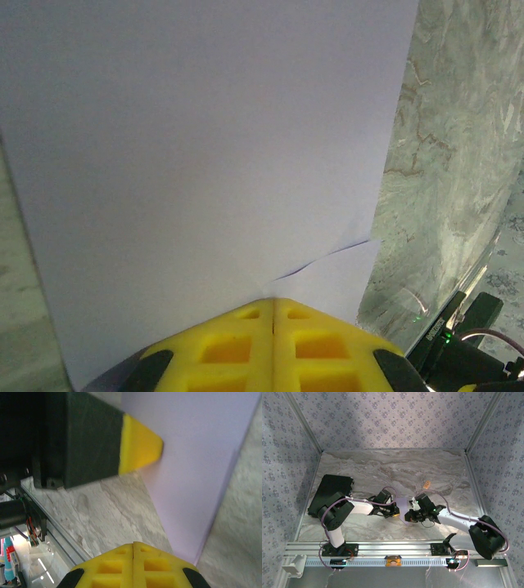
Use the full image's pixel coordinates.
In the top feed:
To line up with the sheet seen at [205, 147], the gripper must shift left.
